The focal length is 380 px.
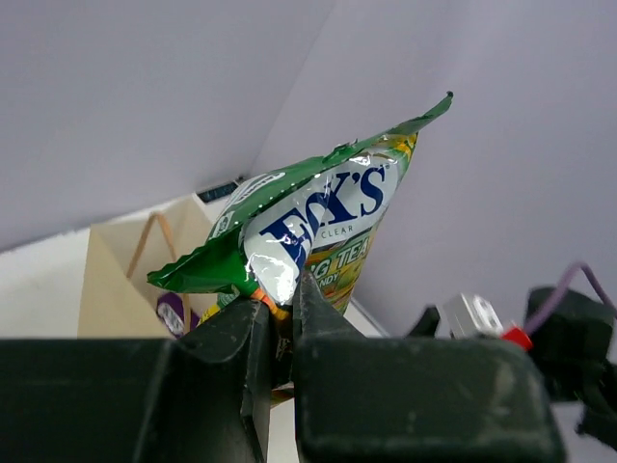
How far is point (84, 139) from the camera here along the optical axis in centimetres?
49.4

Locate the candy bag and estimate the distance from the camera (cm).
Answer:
[319,228], 13.9 cm

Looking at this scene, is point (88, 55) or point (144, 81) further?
point (144, 81)

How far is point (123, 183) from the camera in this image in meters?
0.611

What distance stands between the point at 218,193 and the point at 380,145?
0.706 metres

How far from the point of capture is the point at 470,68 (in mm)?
564

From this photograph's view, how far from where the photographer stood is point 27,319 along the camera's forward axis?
0.504 metres

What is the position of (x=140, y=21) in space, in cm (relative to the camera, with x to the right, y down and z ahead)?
(-18.5, -24.5, 43.0)

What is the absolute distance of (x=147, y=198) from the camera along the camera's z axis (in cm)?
68.4

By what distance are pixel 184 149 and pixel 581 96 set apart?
1.957 feet

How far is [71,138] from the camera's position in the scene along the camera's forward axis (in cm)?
48.0

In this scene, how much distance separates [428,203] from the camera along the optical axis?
0.674 m

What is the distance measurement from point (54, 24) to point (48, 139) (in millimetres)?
142

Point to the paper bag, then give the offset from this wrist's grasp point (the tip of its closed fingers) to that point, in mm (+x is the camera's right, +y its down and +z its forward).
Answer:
(115, 280), offset (-176, 27, 217)

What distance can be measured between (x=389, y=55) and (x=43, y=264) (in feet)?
2.091

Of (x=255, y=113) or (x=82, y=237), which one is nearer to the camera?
(x=82, y=237)

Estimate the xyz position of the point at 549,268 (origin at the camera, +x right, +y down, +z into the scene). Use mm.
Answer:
(394, 53, 594)

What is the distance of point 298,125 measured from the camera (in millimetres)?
777

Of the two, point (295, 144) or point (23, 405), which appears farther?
point (295, 144)

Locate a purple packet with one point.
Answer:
(174, 313)
